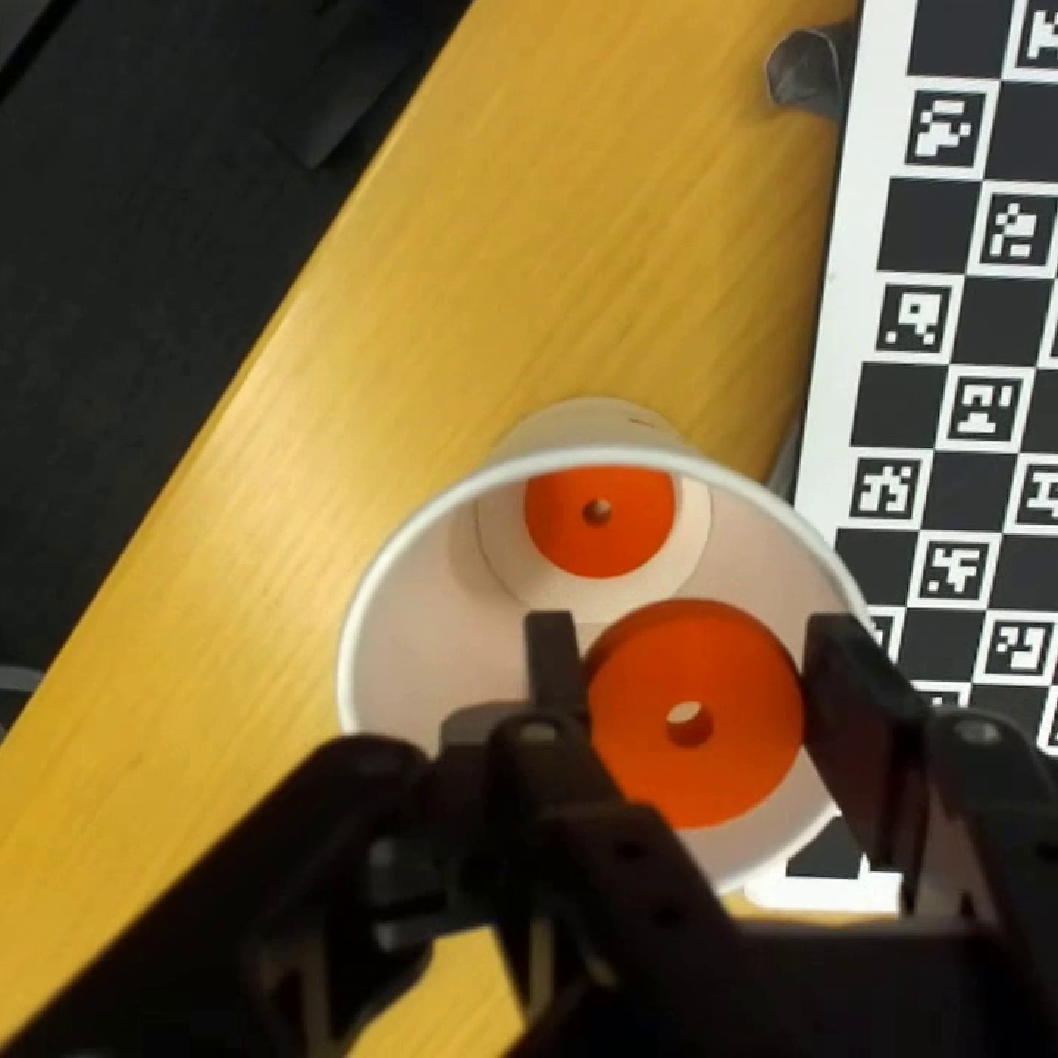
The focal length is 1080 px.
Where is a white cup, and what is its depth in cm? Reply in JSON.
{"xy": [432, 659], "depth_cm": 22.1}
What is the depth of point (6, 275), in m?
1.28
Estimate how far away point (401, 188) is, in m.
0.26
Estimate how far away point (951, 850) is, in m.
0.11
